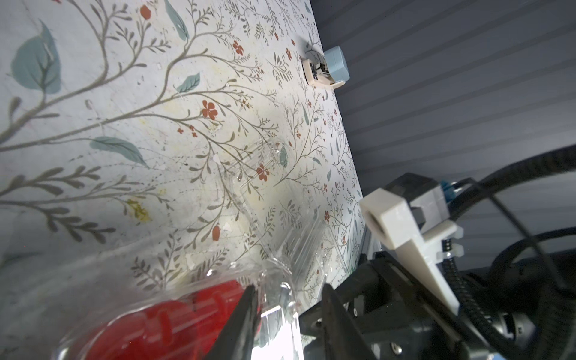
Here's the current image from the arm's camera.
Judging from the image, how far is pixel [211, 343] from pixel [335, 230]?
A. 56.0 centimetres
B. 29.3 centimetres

B

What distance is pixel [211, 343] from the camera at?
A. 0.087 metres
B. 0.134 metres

A

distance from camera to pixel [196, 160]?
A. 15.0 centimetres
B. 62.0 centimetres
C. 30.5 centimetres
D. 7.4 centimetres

A

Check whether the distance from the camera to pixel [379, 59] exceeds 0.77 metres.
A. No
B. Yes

A

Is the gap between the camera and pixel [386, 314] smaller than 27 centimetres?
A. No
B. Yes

B

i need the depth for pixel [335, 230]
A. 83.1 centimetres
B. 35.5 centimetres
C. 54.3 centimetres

B

